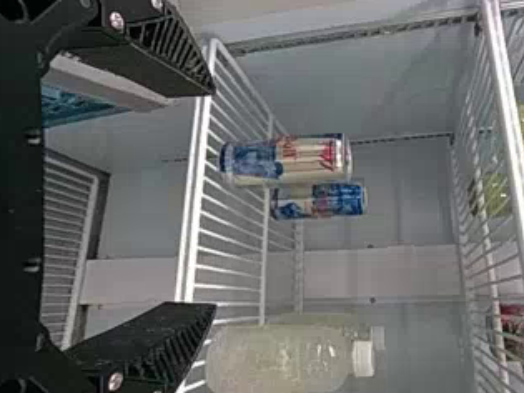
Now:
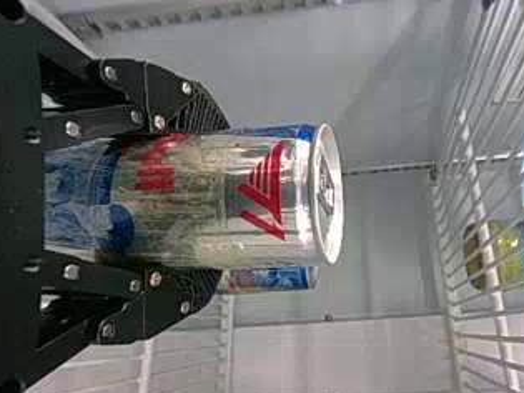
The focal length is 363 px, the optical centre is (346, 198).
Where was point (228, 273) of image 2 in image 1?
[312, 203]
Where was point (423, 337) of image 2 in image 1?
[440, 258]
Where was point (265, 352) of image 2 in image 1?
[326, 267]
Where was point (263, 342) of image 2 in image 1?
[325, 260]
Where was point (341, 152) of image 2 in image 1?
[383, 123]
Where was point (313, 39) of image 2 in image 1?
[369, 52]
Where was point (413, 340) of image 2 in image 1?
[433, 261]
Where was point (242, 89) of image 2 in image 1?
[319, 82]
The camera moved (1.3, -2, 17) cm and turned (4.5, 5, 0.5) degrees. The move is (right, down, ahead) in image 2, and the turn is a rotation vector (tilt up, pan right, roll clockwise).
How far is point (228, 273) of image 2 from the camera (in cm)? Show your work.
In image 1: (312, 203)
Lens distortion: small
Corrected for the turn = (312, 203) rotated by (-4.5, -5, -0.5) degrees = (280, 232)
Shift in x = 280 - 228 = 52 px
Pixels from centre = 280 - 346 = -66 px
Depth = (focal length * move right - pixels from centre * move ahead) / shift = (363 * 1.3 - (-66) * 17) / 52 = (471.9 - (-1122)) / 52 = 1593.9 / 52 = 30.7 cm
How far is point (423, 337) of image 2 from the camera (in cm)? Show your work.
In image 1: (440, 258)
Lens distortion: small
Corrected for the turn = (440, 258) rotated by (-4.5, -5, -0.5) degrees = (409, 286)
Shift in y = 286 - 337 = -51 px
Pixels from centre = 286 - 198 = 88 px
Depth = (focal length * move down - pixels from centre * move ahead) / shift = (363 * (-2) - 88 * 17) / (-51) = (-726 - 1496) / (-51) = -2222 / (-51) = 43.6 cm
